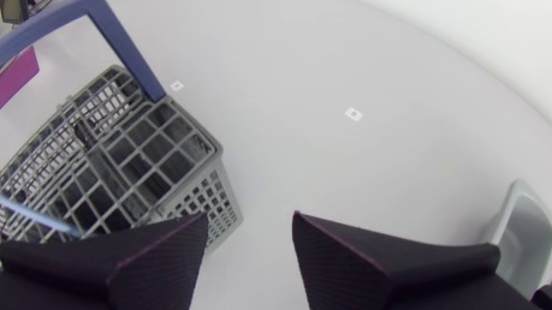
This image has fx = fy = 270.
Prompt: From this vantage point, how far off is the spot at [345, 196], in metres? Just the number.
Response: 0.257

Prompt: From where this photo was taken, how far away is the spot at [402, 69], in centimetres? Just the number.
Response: 35.1

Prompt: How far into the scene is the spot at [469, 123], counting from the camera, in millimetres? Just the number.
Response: 297

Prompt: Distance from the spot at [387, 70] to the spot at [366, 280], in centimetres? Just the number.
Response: 35.0

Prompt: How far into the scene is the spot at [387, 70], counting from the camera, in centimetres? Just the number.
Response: 35.0

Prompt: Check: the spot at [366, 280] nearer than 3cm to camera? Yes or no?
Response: No

